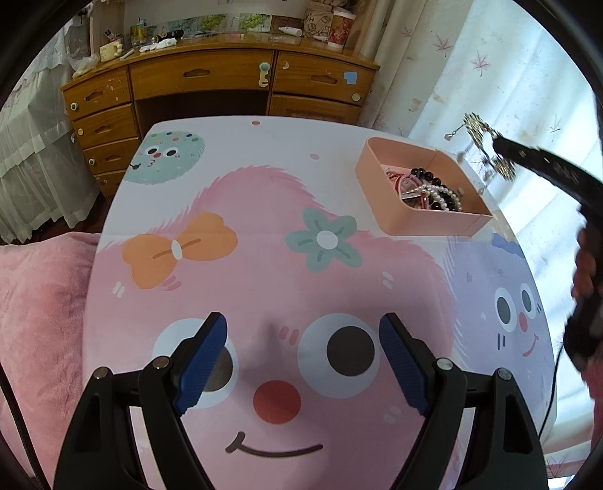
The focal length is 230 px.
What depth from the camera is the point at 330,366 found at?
162 mm

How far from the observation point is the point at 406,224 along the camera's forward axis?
22.3cm

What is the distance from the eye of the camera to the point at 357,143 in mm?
327

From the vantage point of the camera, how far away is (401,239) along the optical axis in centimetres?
24.0

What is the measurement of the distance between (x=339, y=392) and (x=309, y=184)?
0.692 feet

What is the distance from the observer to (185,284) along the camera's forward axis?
17.2 cm

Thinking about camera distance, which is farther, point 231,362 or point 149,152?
point 149,152

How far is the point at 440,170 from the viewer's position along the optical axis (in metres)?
0.312

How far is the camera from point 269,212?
0.224 meters

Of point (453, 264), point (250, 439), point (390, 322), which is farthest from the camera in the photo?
point (453, 264)

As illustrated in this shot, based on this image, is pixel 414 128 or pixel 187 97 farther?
pixel 187 97

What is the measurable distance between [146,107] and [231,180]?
0.753 m

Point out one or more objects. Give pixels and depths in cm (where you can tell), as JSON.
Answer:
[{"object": "comb", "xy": [486, 147]}, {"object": "tray", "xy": [381, 196], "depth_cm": 23.1}, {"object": "pink cushion", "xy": [42, 320]}, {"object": "white curtain", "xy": [490, 75]}, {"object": "cartoon-print table", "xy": [264, 264], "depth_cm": 19.5}]

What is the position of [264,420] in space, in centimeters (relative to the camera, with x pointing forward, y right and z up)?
(13.3, -2.5, -11.7)

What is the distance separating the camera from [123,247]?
17.4cm

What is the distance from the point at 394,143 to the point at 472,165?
1.089 feet

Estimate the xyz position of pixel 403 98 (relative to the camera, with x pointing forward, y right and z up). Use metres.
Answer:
(0.509, 0.299, 0.454)

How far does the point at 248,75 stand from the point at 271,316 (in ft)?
2.427
